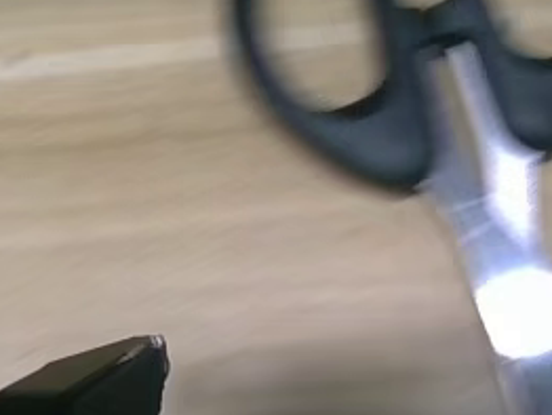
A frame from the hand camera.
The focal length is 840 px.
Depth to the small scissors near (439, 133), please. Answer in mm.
approx. 143 millimetres
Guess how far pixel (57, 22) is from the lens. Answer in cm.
approx. 15.5 centimetres
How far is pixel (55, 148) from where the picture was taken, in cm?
approx. 14.8 centimetres
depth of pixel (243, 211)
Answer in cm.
approx. 14.2 centimetres
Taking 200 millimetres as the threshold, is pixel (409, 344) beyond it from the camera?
nope
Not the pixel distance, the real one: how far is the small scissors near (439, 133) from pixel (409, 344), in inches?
approx. 1.4 inches
